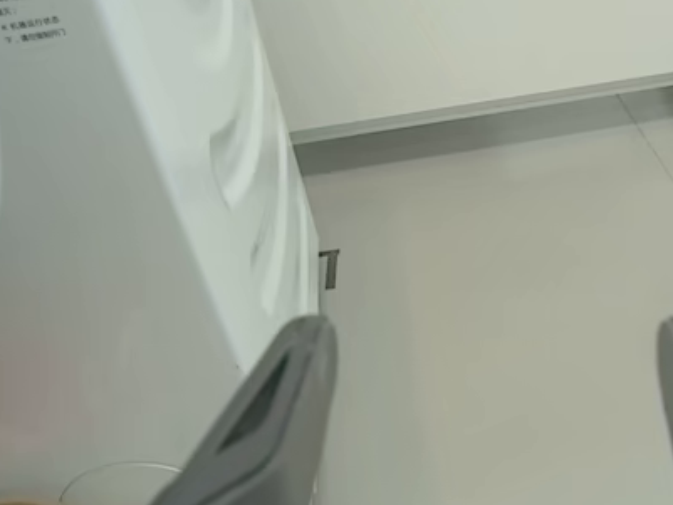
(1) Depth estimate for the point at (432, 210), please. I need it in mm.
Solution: 1040
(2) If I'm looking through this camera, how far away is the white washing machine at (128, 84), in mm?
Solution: 433
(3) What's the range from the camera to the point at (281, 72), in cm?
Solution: 106.0
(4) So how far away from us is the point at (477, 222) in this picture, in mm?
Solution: 993
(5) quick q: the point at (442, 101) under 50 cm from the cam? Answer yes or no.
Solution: no
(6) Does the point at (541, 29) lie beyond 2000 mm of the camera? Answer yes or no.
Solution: no
